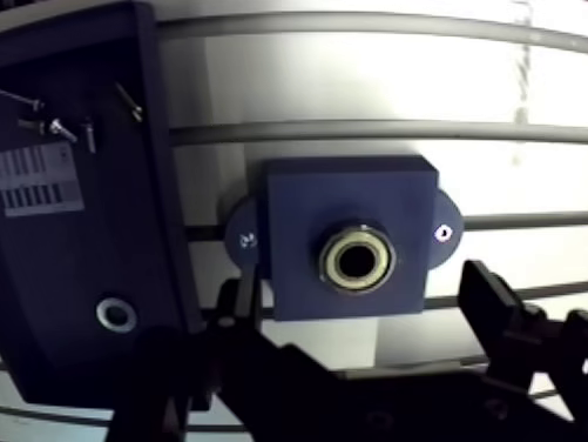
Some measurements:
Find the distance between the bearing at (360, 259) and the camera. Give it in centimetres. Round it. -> The camera is 20 centimetres from the bearing at (360, 259).
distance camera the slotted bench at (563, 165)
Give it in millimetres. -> Looks like 214 millimetres.
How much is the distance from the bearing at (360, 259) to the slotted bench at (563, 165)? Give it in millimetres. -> Roughly 129 millimetres.
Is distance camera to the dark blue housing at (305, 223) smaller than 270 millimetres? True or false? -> True.
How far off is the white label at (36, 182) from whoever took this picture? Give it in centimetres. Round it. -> About 20 centimetres.
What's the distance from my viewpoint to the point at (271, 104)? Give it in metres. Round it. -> I'd estimate 0.20 metres.
